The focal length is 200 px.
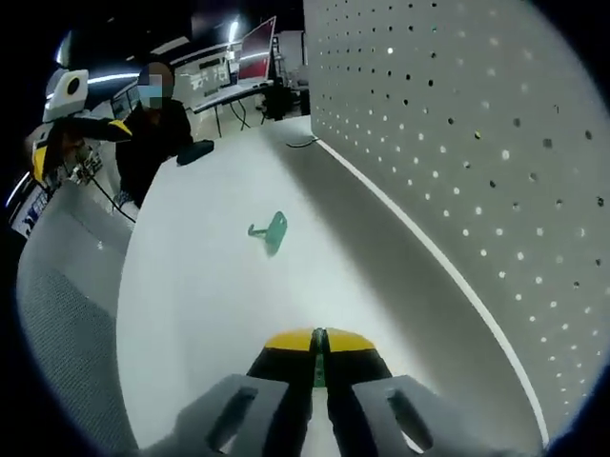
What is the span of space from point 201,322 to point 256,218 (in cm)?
13.4

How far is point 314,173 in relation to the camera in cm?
29.1

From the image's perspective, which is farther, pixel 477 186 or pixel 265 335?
pixel 265 335

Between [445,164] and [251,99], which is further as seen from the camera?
[251,99]

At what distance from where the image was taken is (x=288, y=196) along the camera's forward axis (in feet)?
0.845

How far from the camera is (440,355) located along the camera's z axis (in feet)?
0.390

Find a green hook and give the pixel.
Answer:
(318, 369)

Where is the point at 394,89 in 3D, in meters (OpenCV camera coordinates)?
(0.074, -0.138, 0.147)

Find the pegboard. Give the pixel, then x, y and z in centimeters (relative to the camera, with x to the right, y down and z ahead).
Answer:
(457, 152), at (10.9, -6.3, 11.9)

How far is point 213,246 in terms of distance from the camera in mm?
208

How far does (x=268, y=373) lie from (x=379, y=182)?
0.231 metres

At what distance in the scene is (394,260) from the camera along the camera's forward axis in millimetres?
185

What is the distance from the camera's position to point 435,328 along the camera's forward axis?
136mm

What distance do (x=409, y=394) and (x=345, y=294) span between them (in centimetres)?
12.0

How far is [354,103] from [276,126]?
1.033 ft

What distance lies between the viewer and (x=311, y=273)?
18.1 cm

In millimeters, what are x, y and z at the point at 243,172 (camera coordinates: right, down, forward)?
(-123, -102, 310)

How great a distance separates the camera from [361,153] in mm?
249

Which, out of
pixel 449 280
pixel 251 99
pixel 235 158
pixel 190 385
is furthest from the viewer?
pixel 251 99
